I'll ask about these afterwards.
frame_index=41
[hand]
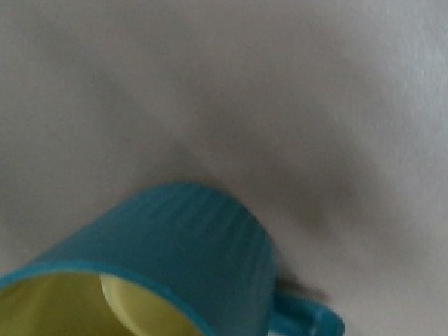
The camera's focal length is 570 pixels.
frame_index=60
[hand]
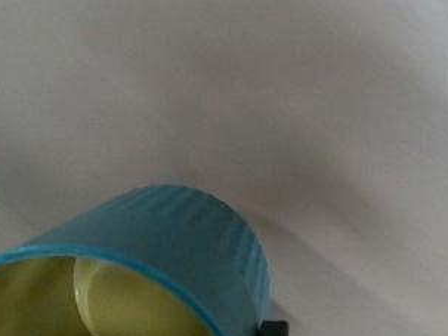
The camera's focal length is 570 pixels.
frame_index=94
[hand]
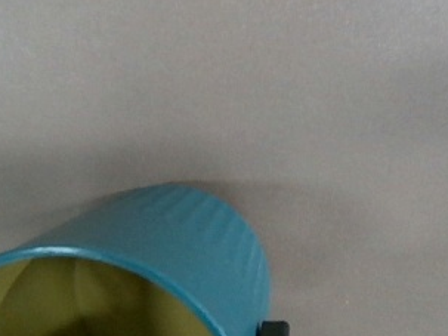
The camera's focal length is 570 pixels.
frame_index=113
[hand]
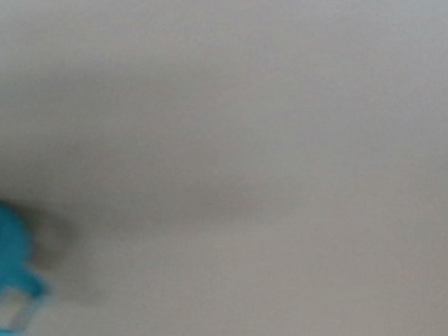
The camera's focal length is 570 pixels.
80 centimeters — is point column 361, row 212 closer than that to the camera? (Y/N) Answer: Y.
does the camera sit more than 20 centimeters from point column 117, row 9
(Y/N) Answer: Y.
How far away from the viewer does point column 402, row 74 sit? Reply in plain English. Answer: It's 41.0 centimeters away.
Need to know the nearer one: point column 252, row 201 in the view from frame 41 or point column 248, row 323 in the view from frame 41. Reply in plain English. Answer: The nearer one is point column 248, row 323 in the view from frame 41.
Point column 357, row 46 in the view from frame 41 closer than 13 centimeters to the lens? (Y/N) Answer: N.
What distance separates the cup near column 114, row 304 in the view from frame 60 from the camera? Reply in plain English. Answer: Looks like 21.2 centimeters.
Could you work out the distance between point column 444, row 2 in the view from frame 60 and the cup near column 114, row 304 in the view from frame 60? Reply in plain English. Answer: 16.1 centimeters or so.
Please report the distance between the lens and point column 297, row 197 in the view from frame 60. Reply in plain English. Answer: About 23.0 centimeters.
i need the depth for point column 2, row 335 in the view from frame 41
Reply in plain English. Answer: Somewhere near 18.6 centimeters.
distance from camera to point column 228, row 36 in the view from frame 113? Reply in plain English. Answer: That's 41.2 centimeters.
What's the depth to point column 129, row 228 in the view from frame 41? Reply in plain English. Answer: Roughly 18.1 centimeters from the viewpoint.
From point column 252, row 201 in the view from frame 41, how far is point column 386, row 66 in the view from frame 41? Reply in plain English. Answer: Roughly 7.4 centimeters.
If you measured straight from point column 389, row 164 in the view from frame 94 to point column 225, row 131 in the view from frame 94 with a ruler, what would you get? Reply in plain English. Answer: Roughly 6.2 centimeters.
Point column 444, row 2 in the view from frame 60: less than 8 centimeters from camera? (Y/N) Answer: N.
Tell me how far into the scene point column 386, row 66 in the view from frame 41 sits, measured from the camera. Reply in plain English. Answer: About 20.5 centimeters.
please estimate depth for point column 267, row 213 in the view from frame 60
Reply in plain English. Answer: 23.5 centimeters or so.
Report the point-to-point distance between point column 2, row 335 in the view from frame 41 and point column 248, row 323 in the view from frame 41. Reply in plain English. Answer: 7.7 centimeters or so.
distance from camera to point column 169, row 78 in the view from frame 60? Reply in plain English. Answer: The depth is 23.5 centimeters.
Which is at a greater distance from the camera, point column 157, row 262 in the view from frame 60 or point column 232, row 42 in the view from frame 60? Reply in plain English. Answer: Point column 232, row 42 in the view from frame 60 sits farther back.
